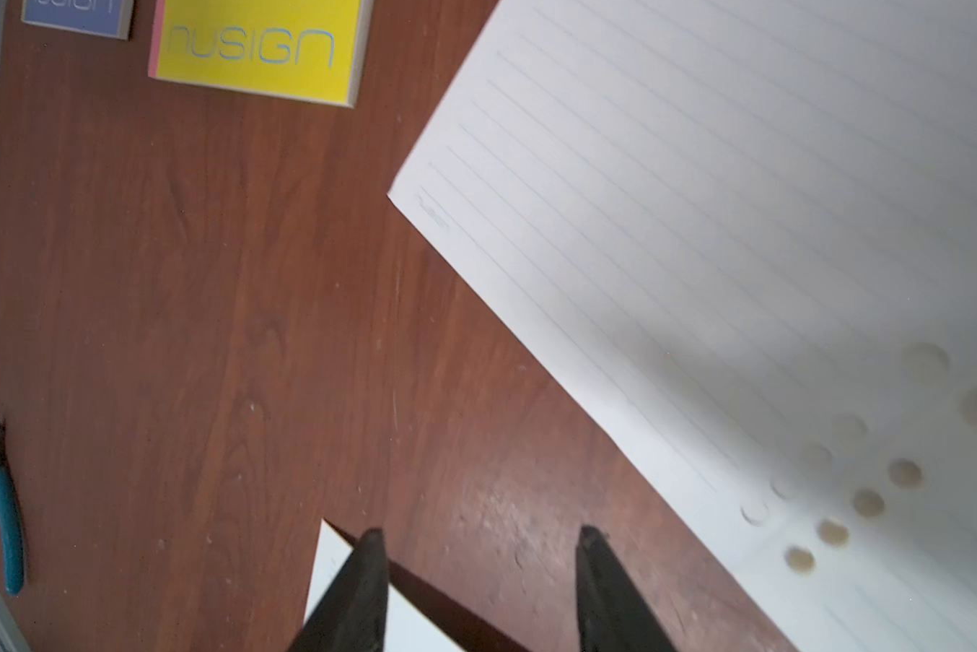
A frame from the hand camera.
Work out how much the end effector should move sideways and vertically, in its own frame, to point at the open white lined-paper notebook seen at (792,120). right 7.0 cm and up 6.9 cm
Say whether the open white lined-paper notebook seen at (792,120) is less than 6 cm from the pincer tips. no
